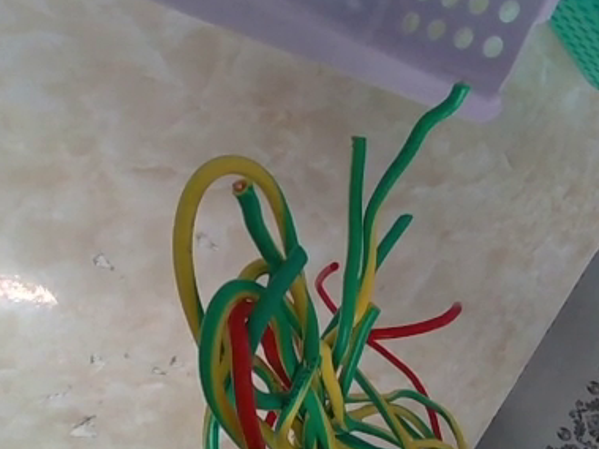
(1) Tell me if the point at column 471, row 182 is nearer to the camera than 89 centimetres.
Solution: Yes
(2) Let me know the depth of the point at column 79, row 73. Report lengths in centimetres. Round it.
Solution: ~23 centimetres
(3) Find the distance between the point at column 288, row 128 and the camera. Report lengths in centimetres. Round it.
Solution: ~31 centimetres
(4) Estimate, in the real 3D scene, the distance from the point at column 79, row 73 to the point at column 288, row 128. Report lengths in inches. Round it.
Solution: ~4 inches
